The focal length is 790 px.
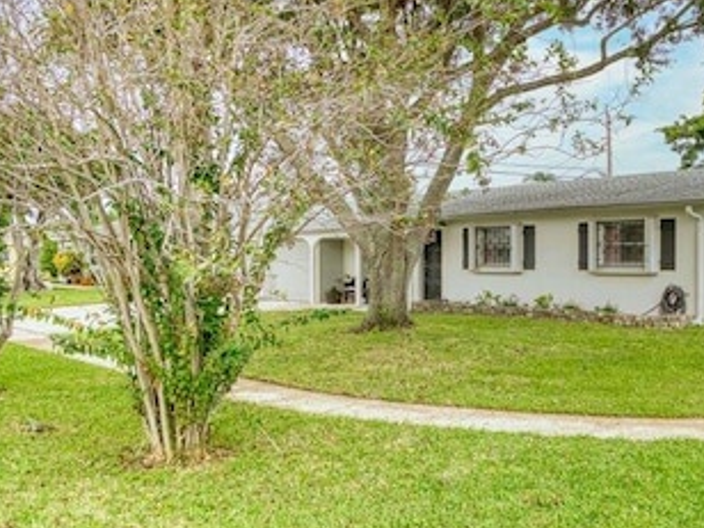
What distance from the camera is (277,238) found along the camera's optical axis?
222 inches

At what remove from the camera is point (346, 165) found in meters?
5.98

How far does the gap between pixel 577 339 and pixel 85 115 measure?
9.26 meters

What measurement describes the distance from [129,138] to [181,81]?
0.60 m

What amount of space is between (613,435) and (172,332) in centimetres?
369

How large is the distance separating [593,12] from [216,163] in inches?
337

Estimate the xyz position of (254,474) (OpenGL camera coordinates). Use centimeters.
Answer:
(-66, -149, -568)

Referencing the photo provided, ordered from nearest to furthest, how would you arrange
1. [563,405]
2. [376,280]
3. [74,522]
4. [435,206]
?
[74,522]
[563,405]
[435,206]
[376,280]

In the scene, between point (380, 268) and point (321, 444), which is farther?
point (380, 268)

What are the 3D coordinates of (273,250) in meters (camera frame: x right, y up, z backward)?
(-0.53, 0.10, -5.65)

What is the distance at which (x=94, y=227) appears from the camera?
220 inches

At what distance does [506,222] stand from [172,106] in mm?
13003

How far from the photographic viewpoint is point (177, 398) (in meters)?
5.86

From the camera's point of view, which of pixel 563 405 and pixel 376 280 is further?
pixel 376 280

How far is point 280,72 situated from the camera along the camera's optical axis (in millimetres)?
5590

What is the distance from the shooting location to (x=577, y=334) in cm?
1309

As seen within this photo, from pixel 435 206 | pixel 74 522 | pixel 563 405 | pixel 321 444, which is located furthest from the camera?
pixel 435 206

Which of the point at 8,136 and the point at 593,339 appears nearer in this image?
the point at 8,136

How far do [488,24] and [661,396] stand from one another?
14.1 feet

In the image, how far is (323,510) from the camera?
479 cm

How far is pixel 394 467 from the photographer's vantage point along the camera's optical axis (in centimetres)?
572

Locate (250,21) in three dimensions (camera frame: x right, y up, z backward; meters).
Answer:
(-0.66, 1.64, -5.46)

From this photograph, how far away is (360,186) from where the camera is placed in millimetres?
5746
